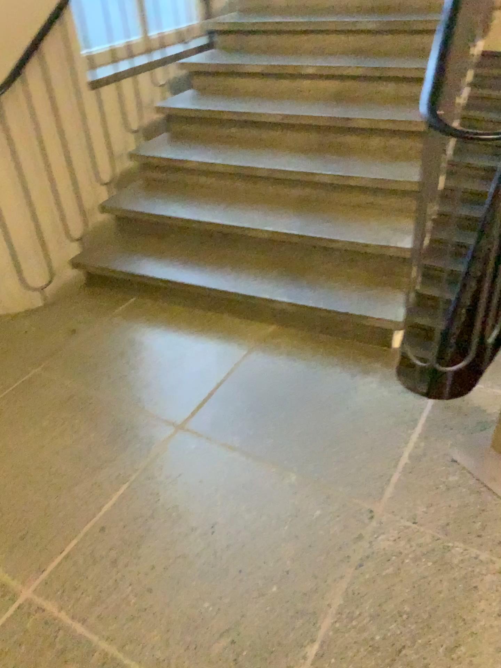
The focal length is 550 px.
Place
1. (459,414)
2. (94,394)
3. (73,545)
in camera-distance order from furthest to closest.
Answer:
(94,394) > (459,414) > (73,545)

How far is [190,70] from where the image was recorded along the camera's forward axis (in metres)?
3.45

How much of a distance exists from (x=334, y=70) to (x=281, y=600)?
8.66 feet

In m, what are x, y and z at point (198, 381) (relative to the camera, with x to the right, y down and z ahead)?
(-0.20, 0.21, 2.11)

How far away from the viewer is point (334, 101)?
9.55 feet

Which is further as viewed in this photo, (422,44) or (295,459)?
(422,44)

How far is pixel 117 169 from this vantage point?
3244mm

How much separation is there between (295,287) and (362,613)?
133 cm

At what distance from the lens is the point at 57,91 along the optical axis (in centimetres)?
276

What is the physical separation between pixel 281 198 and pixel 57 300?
1207 mm

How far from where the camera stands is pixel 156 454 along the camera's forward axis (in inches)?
71.7

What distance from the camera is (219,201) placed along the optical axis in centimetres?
277

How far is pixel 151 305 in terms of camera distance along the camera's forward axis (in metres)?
2.56

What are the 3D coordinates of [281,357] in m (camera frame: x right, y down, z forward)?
(0.13, 0.12, 2.20)

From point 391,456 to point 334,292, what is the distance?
79 centimetres

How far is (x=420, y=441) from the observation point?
1.79 m

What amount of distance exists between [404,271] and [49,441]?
1.54 meters

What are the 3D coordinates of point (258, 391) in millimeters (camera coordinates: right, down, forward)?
(33, 240, 2043)

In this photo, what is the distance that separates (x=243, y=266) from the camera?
2498 mm

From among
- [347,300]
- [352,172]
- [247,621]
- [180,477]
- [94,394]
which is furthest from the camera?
[352,172]

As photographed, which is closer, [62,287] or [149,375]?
[149,375]

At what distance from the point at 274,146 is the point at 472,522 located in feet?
6.74

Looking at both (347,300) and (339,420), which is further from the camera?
(347,300)
